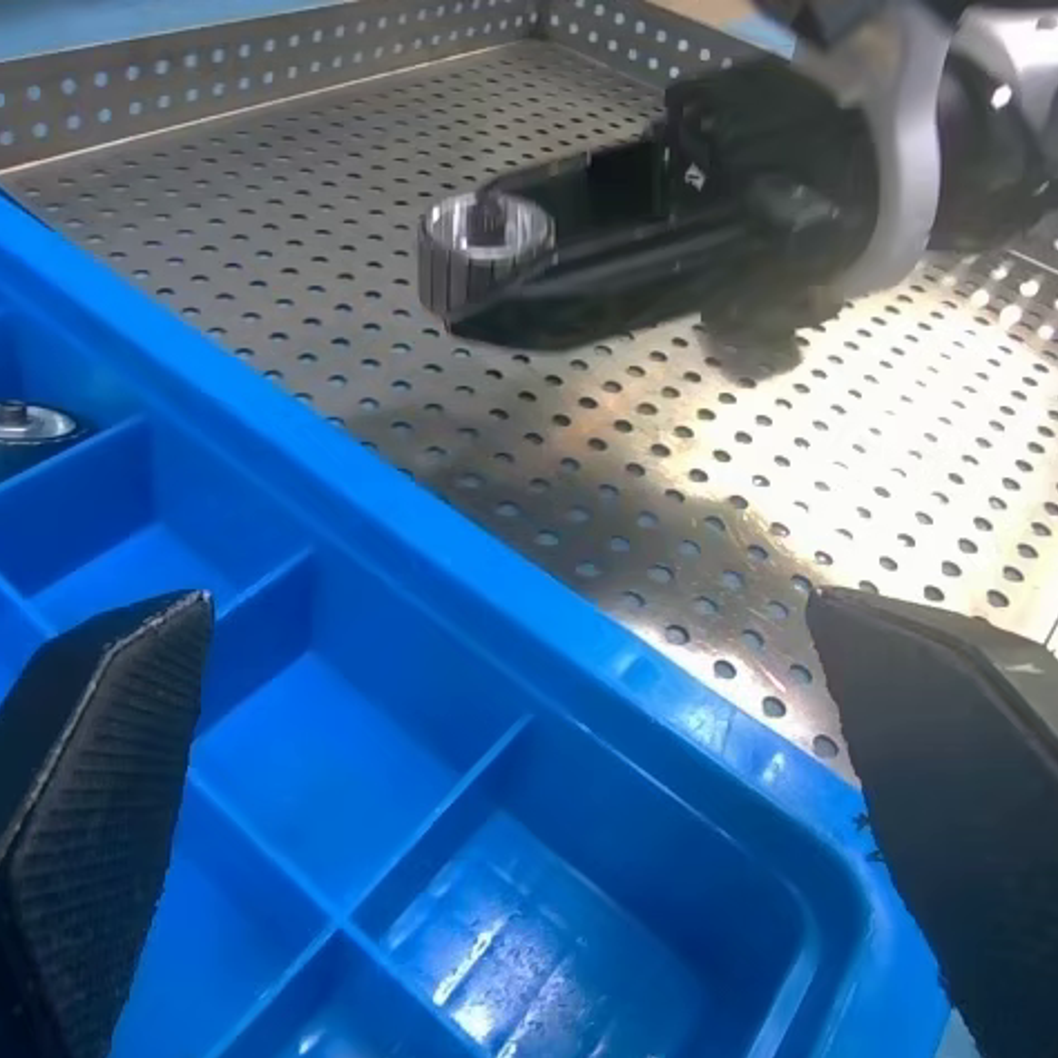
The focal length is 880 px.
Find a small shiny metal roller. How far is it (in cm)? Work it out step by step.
Pixel: (487, 235)
Edge pixels: (419, 281), (527, 202)
Size in the image = √((527 − 419)² + (281 − 202)²) = 134 px
Physical size ≈ 3.4 cm
Distance from the camera = focal length × physical size / size in the image = 880 × 3.4 / 134 = 22.3 cm
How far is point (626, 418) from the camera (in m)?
0.302
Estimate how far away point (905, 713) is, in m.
0.082
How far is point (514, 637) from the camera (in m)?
0.151
